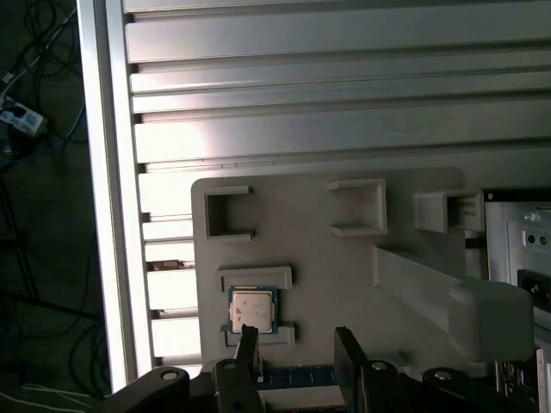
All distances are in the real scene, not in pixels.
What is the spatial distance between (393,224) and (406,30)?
0.516ft

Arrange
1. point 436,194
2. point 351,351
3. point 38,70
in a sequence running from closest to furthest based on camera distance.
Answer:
1. point 351,351
2. point 436,194
3. point 38,70

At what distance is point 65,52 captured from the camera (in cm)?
107.9

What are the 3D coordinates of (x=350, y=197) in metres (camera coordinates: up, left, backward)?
(0.011, -0.060, -0.270)

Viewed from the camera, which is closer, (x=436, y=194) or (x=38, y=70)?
(x=436, y=194)

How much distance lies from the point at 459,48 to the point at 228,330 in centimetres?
29.3

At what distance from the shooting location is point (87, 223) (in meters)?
1.10

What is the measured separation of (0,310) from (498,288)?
141.4 centimetres

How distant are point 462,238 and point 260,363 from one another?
0.19 metres

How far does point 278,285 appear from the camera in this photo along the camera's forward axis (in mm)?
263

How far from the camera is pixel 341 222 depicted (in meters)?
0.27

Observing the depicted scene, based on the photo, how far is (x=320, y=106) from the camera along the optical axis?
27.4 centimetres

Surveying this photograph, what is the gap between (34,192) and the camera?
109.1 cm

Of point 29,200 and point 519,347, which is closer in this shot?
point 519,347

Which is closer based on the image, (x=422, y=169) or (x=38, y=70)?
(x=422, y=169)

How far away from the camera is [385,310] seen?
27.6cm

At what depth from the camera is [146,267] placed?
0.909ft

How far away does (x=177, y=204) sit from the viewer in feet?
0.90

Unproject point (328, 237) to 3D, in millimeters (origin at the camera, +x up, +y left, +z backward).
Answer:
(-21, -42, -271)

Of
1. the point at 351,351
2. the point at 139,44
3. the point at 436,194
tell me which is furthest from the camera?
the point at 139,44

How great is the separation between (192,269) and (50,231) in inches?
41.63

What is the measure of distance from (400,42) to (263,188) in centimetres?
16.1

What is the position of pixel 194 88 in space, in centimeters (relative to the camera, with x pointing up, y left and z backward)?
(9.8, 6.5, -27.1)
